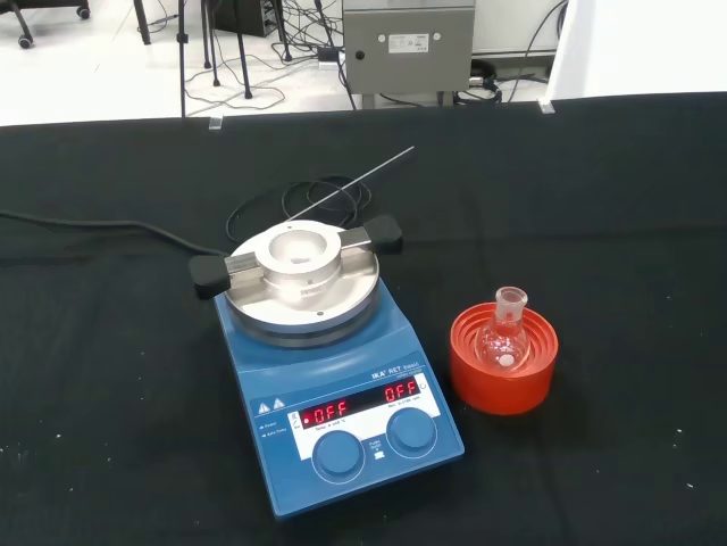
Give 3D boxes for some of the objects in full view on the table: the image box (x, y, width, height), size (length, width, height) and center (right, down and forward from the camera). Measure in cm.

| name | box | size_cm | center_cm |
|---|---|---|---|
| blue hotplate stirrer | [191, 217, 272, 301] | [22.9, 17.8, 11.8] | [-3.3, 7.0, 59.6] |

